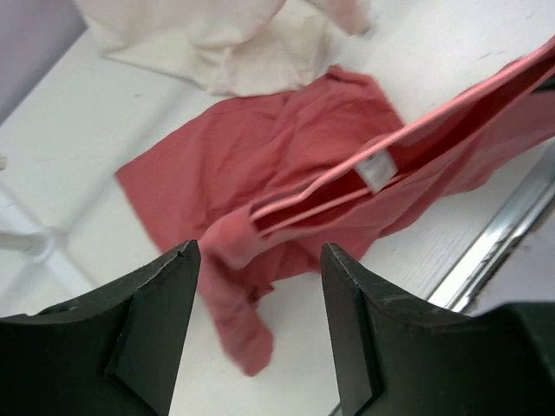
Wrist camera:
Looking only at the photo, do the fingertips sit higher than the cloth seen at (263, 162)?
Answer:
no
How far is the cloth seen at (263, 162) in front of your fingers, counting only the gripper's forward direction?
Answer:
27.2 centimeters
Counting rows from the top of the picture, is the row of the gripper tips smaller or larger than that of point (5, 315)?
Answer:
smaller
